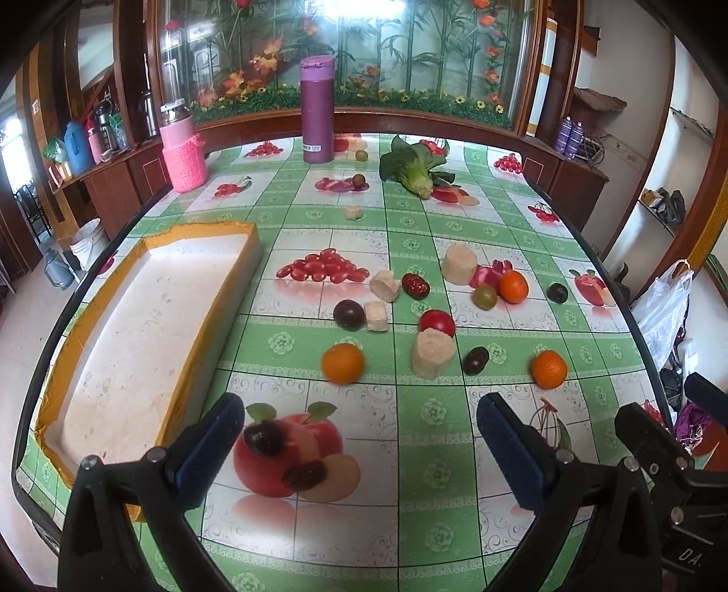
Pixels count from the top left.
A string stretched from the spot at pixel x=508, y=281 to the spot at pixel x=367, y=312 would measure 0.157 m.
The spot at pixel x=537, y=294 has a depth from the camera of 0.286 m.
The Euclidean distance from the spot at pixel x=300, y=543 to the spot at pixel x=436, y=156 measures 0.533 m.
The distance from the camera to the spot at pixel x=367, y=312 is 0.230 m.
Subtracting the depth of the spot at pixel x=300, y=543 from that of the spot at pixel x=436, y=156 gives 0.282 m.
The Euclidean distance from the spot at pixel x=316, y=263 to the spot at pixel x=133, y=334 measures 0.219 m.
